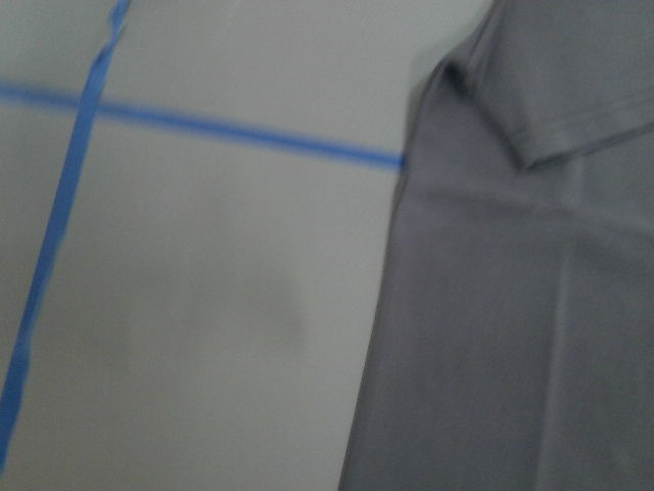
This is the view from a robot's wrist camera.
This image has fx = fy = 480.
the spot at pixel [419, 143] depth (from camera): 11.1in
distance the spot at pixel [419, 143] to the spot at pixel [155, 184]: 6.0in
the spot at pixel [493, 414] range from camera: 10.3in
camera range to the spot at pixel [418, 383]: 10.1in
depth to the spot at pixel [155, 184]: 10.1in
the spot at pixel [17, 211] camera depth: 9.6in
point-to-point distance the spot at pixel [71, 19]–the spot at pixel [603, 33]: 13.1in
